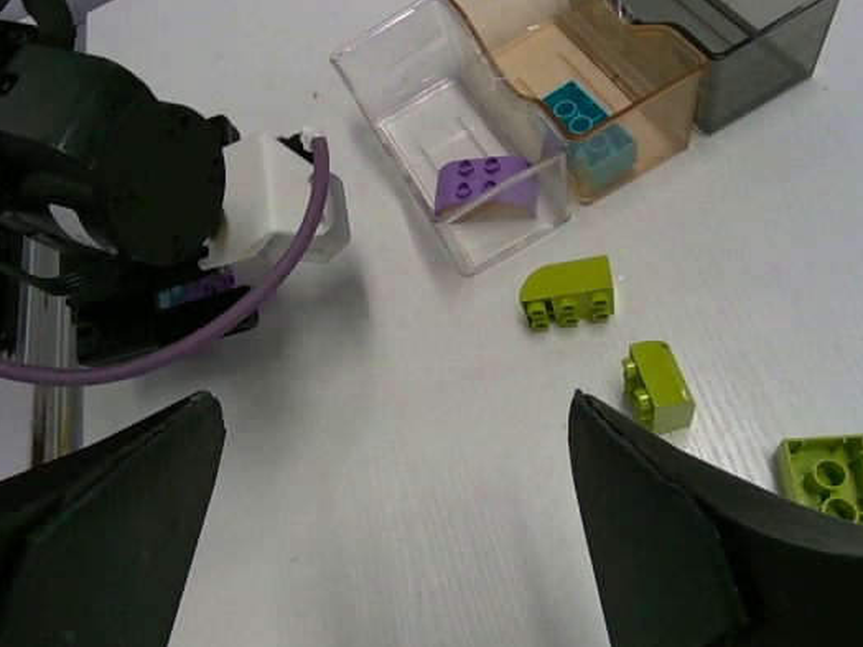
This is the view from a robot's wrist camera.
the purple lego sideways distance from gripper (centimeters): 3.4 right
camera depth of the purple lego (centimeters): 38.7
